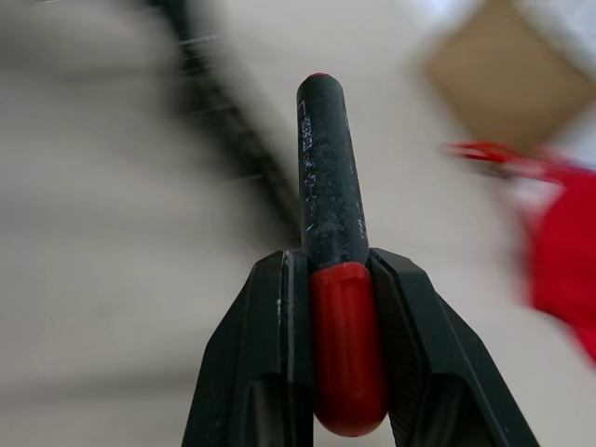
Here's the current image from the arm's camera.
Operator: Estimate depth: the point at (x=397, y=393). Answer in inches. Reply in plain English.
Robot: The range from the camera to the point at (x=397, y=393) is 2.6 in.
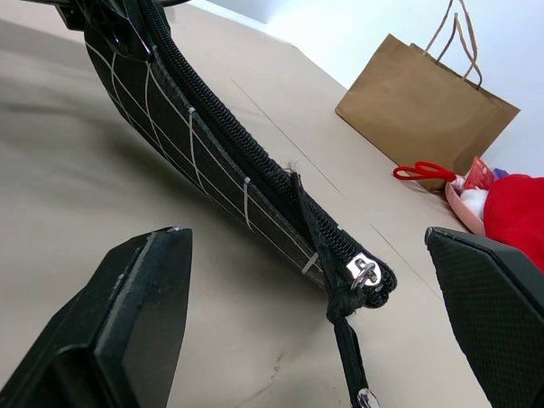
Operator: Estimate depth: the point at (x=408, y=131). Answer in inches. Reply in plain English.
Robot: The range from the camera to the point at (x=408, y=131) is 21.6 in.
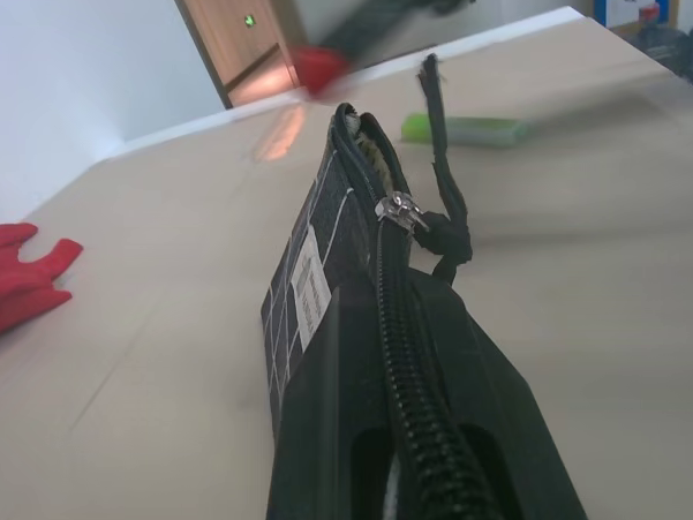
Operator: Estimate depth: the point at (x=14, y=405). Answer in inches. Reply in plain English.
Robot: The range from the camera to the point at (x=14, y=405) is 12.0 in.
